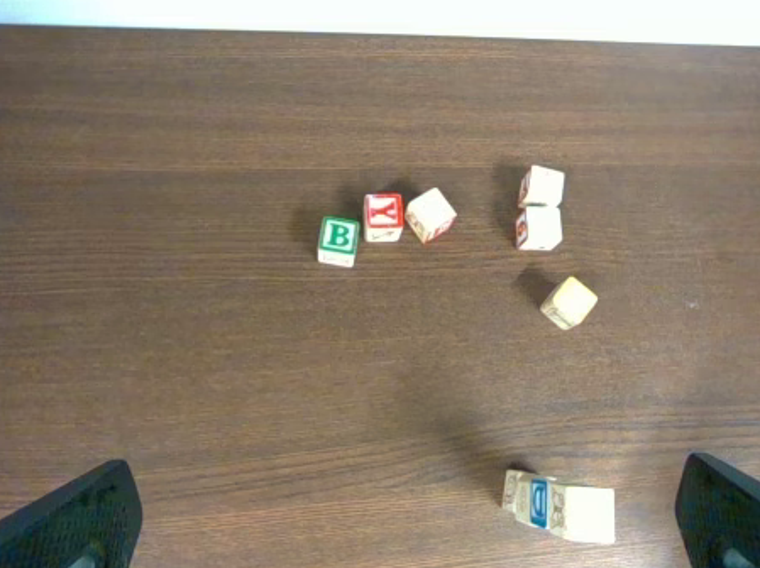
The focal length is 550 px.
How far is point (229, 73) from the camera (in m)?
0.502
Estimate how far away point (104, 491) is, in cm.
8.4
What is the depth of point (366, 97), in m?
0.518
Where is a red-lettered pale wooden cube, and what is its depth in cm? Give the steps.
Pixel: (383, 205)
Endpoints: (384, 193), (384, 240)
Apparent size = 240 - 193 = 47 px
Physical size: about 3.9 cm
Depth = focal length * physical size / apparent size = 550 * 3.9 / 47 = 45.6 cm
